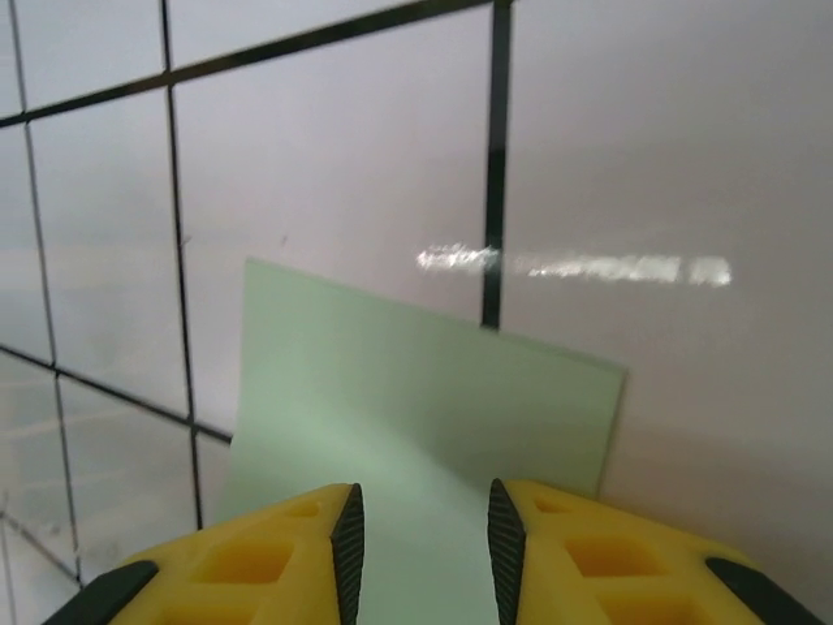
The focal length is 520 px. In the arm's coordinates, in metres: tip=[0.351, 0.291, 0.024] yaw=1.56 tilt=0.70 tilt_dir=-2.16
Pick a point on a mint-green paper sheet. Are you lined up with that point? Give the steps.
Mint-green paper sheet: at (404, 400)
Going straight down, the gripper lands at: (461, 484)
Gap right in the image ~ -0.013 m
Gap up in the image ~ 0.016 m
Image right, in the arm's axes = (cos(yaw), sin(yaw)) = (cos(1.56), sin(1.56)) = (0.011, 1.000)
Image up, in the arm's axes = (-sin(yaw), cos(yaw)) = (-1.000, 0.011)
Move = gap right * image right + gap up * image up = -0.013 * (0.011, 1.000) + 0.016 * (-1.000, 0.011) = (-0.016, -0.013) m
New position = tip + move = (0.351, 0.291) + (-0.016, -0.013) = (0.335, 0.278) m
Length of the move = sqrt((-0.016)**2 + (-0.013)**2) = 0.021 m
Lined up (within 0.02 m)? 0.021 >= 0.02, so no
